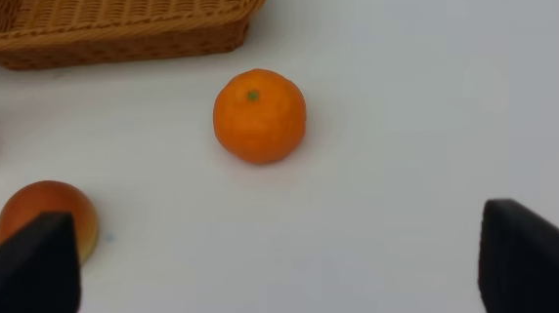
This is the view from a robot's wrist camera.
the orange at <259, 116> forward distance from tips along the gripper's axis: 284 millimetres
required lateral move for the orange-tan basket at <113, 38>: left
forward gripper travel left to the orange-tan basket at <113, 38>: 373 millimetres
